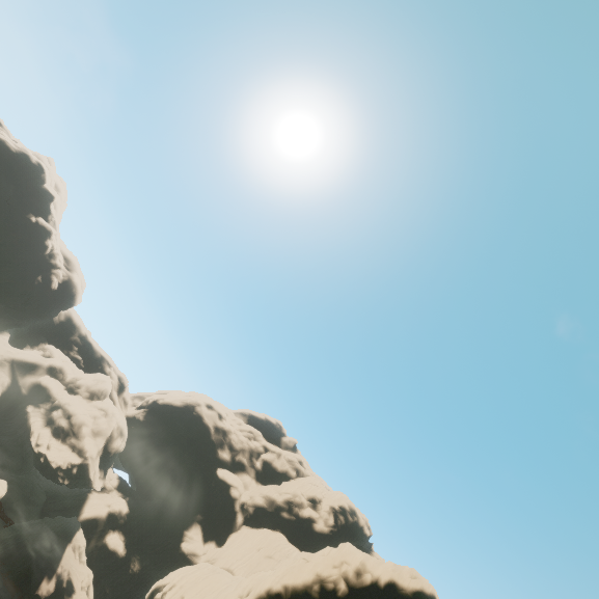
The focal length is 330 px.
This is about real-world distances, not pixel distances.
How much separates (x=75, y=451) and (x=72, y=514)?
24.1 metres

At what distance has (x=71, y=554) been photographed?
197ft

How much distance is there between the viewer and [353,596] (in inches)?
1062

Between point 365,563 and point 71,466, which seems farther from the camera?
point 71,466

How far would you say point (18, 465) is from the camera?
6516 centimetres

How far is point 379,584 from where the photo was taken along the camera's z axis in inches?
1075

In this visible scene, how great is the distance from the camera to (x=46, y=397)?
76979 millimetres

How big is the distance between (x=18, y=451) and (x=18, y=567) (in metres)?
20.8

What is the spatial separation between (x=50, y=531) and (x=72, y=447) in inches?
568

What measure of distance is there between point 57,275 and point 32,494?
49650 millimetres

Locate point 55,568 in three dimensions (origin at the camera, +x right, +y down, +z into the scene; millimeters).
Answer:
(-41773, 46198, 56206)

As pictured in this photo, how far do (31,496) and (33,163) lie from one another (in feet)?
228

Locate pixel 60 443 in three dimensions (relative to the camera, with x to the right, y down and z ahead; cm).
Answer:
(-4840, 2944, 6712)

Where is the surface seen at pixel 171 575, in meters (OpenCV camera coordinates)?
(-18.35, 39.83, 47.03)

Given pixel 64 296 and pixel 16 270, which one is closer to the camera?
pixel 16 270

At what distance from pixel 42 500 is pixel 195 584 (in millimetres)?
55182

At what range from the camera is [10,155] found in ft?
178

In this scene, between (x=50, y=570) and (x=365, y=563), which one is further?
(x=50, y=570)

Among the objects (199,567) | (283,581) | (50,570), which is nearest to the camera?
(283,581)

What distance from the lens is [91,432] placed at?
242 feet

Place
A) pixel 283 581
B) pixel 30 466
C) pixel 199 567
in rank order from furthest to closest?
pixel 30 466 → pixel 199 567 → pixel 283 581

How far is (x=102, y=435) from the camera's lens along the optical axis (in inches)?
2938

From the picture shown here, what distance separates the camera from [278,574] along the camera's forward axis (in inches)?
1130
